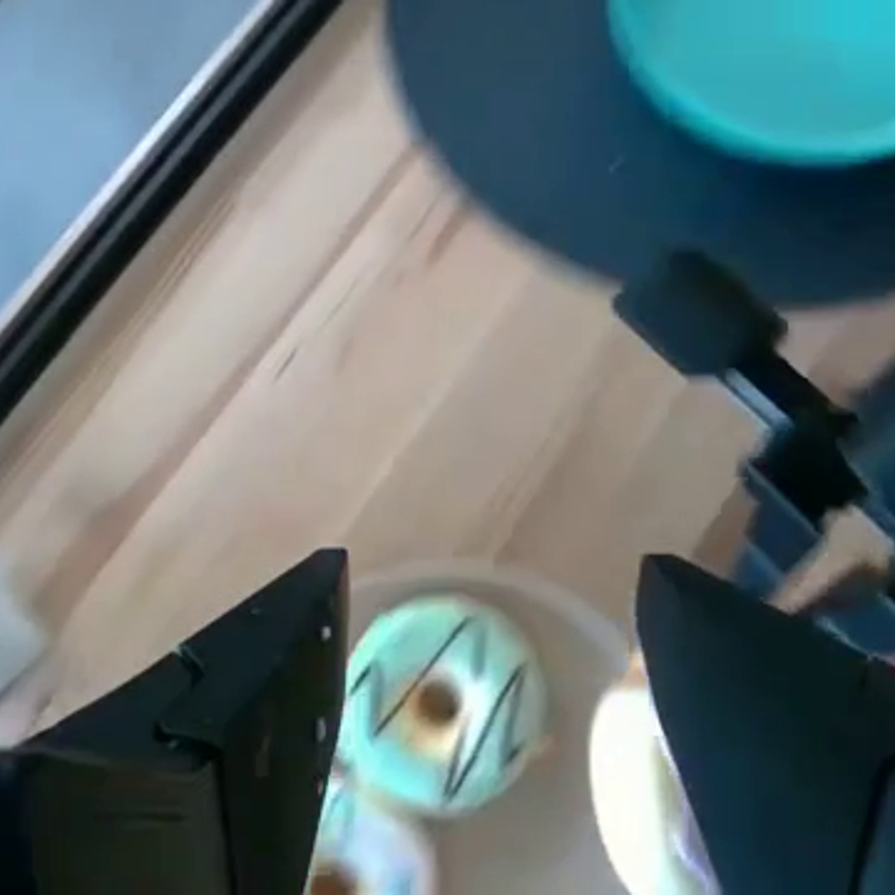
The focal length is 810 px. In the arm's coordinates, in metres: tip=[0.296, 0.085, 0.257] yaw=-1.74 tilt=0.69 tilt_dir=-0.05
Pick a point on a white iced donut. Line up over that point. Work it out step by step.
White iced donut: pixel (371, 846)
Where the gripper would land: (522, 689)
Offset right in the image: about -0.061 m
Offset up in the image: about -0.058 m
Image right, in the arm's axes = (cos(yaw), sin(yaw)) = (cos(-1.74), sin(-1.74)) = (-0.168, -0.986)
Image up, in the arm's axes = (-sin(yaw), cos(yaw)) = (0.986, -0.168)
Move = offset right * image right + offset up * image up = -0.061 * (-0.168, -0.986) + (-0.058) * (0.986, -0.168) = (-0.047, 0.070) m
Target = tip + move = (0.296, 0.085) + (-0.047, 0.070) = (0.249, 0.155) m
Distance to move = sqrt((-0.047)^2 + 0.070^2) = 0.084 m
Lined up already (within 0.02 m)? 0.084 >= 0.02, so no
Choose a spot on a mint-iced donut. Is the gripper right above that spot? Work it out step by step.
Mint-iced donut: pixel (443, 712)
Where the gripper would land: (522, 689)
Offset right in the image: about -0.032 m
Offset up in the image: about -0.009 m
Image right, in the arm's axes = (cos(yaw), sin(yaw)) = (cos(-1.74), sin(-1.74)) = (-0.168, -0.986)
Image up, in the arm's axes = (-sin(yaw), cos(yaw)) = (0.986, -0.168)
Move = offset right * image right + offset up * image up = -0.032 * (-0.168, -0.986) + (-0.009) * (0.986, -0.168) = (-0.003, 0.033) m
Target = tip + move = (0.296, 0.085) + (-0.003, 0.033) = (0.293, 0.118) m
Distance to move = sqrt((-0.003)^2 + 0.033^2) = 0.033 m
Lined up (within 0.02 m)? 0.033 >= 0.02, so no
